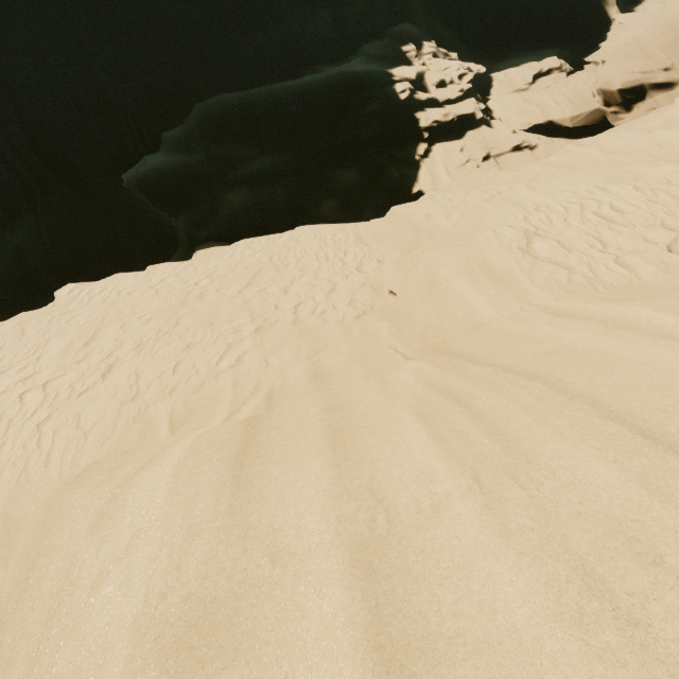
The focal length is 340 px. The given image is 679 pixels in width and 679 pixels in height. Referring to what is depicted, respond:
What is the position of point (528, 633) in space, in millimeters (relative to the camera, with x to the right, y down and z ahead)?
(684, 1064, 1227)

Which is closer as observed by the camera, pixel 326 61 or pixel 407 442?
pixel 407 442

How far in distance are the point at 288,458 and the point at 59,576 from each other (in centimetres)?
153

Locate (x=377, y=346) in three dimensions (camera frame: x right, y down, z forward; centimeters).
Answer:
(53, 10, 482)

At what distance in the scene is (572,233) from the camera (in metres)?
4.84

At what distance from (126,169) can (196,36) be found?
7.75 meters

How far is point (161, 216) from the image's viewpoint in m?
20.4

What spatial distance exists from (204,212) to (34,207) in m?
10.0

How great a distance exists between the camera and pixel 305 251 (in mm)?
11039

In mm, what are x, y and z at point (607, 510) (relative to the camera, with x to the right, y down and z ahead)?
(1228, 785, 1556)

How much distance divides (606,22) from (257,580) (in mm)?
32763

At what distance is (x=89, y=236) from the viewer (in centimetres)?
1859

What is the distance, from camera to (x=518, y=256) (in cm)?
462

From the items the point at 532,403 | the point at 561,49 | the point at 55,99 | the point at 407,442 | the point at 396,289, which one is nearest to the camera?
the point at 407,442

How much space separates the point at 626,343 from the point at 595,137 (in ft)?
35.0

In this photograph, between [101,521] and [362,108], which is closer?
[101,521]

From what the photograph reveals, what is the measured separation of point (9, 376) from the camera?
6988mm

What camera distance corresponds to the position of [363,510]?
6.06 ft

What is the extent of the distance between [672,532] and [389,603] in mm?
1209

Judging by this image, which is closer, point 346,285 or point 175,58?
point 346,285

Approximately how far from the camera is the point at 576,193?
18.1 feet

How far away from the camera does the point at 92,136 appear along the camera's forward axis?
1734 centimetres

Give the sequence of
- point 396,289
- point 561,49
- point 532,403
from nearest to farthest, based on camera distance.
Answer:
point 532,403 → point 396,289 → point 561,49
